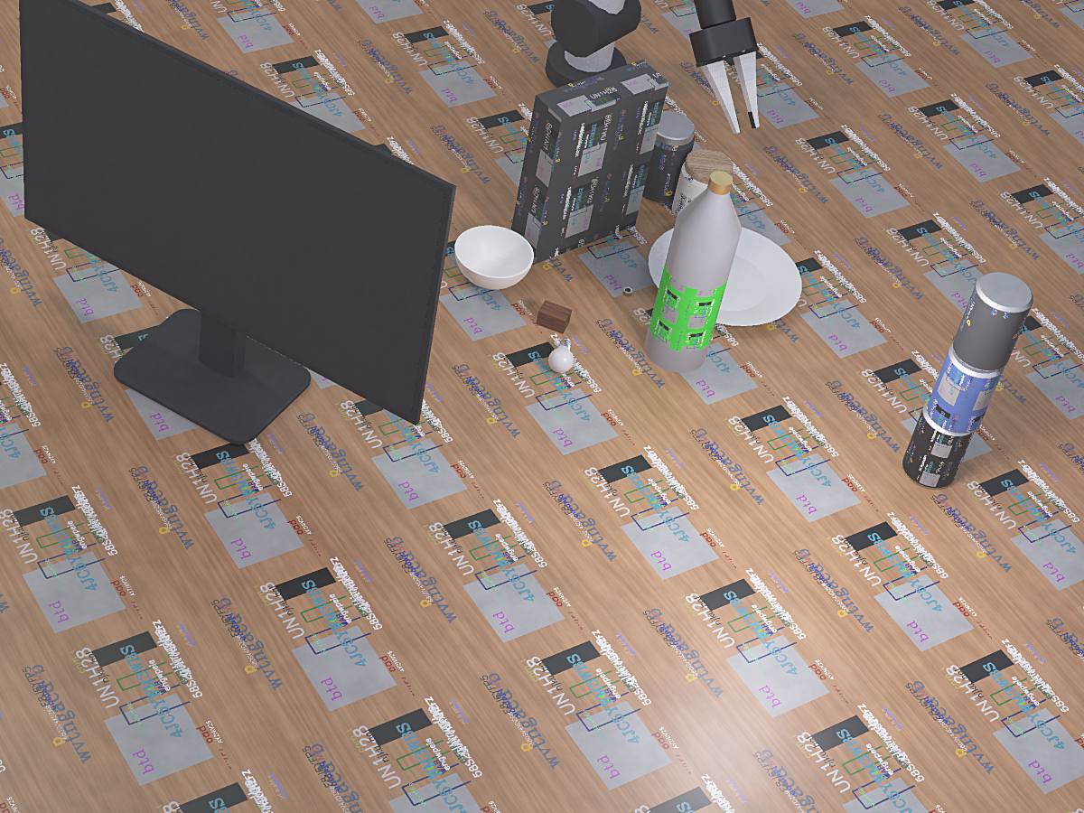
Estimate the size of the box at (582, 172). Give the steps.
Actual size ≈ 27.7 cm
Opposite edges: (564, 252), (606, 71)
Apparent size = √((606 - 564)² + (252 - 71)²) = 186 px
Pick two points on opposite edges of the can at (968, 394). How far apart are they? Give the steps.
Actual size ≈ 7.3 cm
Opposite edges: (936, 381), (988, 403)
Apparent size = √((988 - 936)² + (403 - 381)²) = 56 px
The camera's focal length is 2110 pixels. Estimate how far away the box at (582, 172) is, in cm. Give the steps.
Depth = focal length × actual size / apparent size = 2110 × 27.7 / 186 = 314.2 cm
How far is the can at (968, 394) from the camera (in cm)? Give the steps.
Depth = focal length × actual size / apparent size = 2110 × 7.3 / 56 = 275.1 cm
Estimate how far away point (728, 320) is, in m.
3.005
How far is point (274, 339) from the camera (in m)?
2.675
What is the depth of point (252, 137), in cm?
248.4
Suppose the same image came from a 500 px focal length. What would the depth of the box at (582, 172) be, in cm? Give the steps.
Depth = focal length × actual size / apparent size = 500 × 27.7 / 186 = 74.5 cm
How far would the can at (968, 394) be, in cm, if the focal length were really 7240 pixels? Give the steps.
Depth = focal length × actual size / apparent size = 7240 × 7.3 / 56 = 943.8 cm
